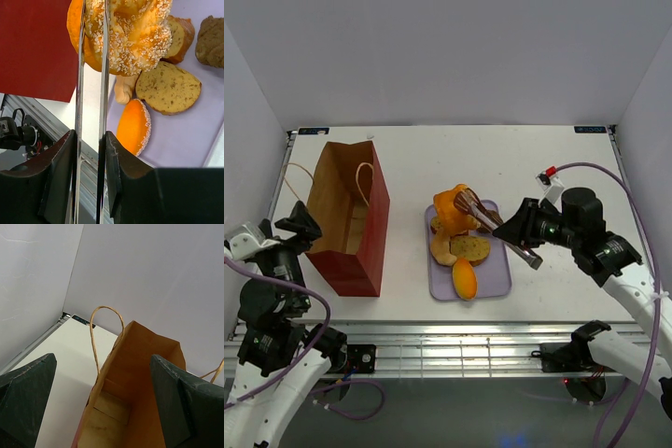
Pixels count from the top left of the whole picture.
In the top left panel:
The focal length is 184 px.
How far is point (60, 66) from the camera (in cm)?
44.5
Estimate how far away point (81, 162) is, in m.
0.476
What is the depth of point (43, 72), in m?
0.423
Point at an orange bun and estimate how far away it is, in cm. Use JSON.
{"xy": [134, 125], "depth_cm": 31.6}
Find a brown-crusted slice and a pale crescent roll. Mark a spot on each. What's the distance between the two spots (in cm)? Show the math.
Brown-crusted slice: pixel (168, 86), depth ≈ 30.9 cm
Pale crescent roll: pixel (123, 88), depth ≈ 33.7 cm
Difference in the image plane ≈ 7.3 cm
Depth difference = 33.7 - 30.9 = 2.8 cm
Distance = √(difference in the image plane² + depth difference²) = √(7.3² + 2.8²) = 7.8 cm
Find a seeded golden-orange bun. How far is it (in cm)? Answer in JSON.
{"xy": [135, 33], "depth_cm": 15.3}
